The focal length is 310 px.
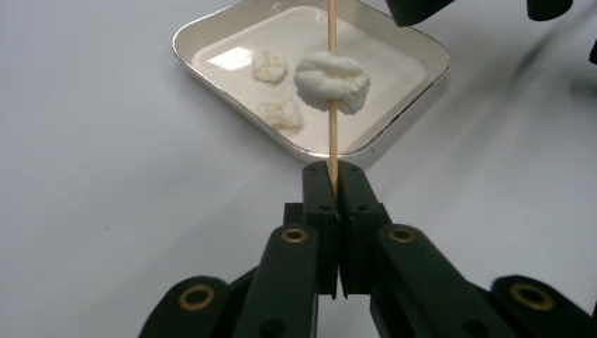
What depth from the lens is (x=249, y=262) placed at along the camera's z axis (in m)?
0.137

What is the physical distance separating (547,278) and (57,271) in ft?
0.725

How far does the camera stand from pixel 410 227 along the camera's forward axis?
7.1 cm

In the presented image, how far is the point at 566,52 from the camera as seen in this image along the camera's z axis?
0.263 m

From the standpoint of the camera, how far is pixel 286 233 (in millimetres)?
71

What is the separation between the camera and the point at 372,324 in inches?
5.02

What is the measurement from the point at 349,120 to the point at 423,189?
2.37 inches

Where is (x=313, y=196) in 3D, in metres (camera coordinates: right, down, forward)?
(0.004, 0.007, 0.082)

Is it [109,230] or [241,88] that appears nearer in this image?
[109,230]

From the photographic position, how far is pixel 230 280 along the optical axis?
5.19 inches

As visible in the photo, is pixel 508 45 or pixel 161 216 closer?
pixel 161 216

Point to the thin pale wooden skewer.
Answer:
(332,131)

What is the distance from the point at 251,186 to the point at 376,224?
0.097m

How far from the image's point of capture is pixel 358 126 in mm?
190

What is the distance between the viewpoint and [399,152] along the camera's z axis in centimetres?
18.2

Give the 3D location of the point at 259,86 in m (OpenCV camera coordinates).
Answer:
(-0.026, -0.055, 0.203)

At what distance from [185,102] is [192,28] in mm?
57
